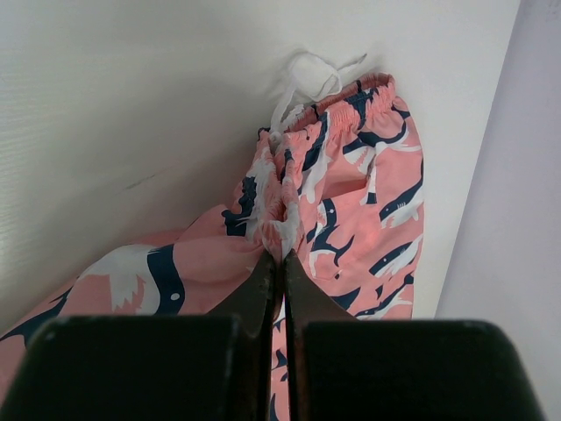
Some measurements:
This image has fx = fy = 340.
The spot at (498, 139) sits 53.2 centimeters from the camera.
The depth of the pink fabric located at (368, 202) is 35.8 centimeters.
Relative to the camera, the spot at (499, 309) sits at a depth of 61.3 centimeters.
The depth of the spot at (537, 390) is 59.8 centimeters.
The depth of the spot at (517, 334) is 59.9 centimeters.
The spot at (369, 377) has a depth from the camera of 3.3 centimeters.
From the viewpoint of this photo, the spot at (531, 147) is 50.0 centimeters away.
